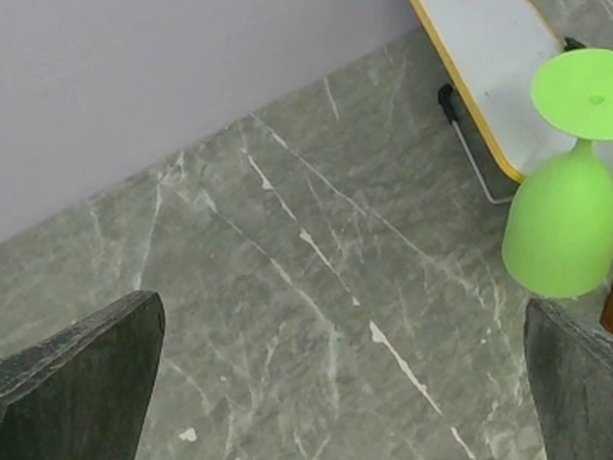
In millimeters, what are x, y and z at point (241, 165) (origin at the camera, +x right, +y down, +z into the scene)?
(-65, -66, 687)

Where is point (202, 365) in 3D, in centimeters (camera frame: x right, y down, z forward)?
(-8.9, 11.7, 58.0)

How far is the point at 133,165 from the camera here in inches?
26.98

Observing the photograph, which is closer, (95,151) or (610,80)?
(610,80)

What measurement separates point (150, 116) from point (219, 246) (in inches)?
5.65

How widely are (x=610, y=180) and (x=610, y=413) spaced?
13.99 inches

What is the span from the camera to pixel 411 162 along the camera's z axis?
670 millimetres

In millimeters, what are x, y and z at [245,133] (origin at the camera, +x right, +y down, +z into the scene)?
(-64, -102, 709)

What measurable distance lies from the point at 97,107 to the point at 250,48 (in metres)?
0.156

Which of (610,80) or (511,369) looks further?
(511,369)

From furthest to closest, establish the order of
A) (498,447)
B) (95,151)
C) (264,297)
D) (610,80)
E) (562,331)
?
(95,151) > (264,297) > (498,447) > (610,80) > (562,331)

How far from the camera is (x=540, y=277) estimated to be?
1.531ft

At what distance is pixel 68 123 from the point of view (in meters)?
0.607

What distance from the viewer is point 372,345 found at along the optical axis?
57.4 cm

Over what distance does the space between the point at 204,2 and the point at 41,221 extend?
27.2 centimetres

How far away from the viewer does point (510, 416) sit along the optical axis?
1.745 ft

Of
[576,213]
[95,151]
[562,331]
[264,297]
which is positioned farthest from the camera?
[95,151]

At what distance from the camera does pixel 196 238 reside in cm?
64.7

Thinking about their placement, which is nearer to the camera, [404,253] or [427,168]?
[404,253]

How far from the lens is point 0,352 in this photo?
1.984 ft

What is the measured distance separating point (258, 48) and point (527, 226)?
1.113 feet

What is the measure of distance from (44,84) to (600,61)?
1.422ft

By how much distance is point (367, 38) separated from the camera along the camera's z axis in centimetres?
73.1
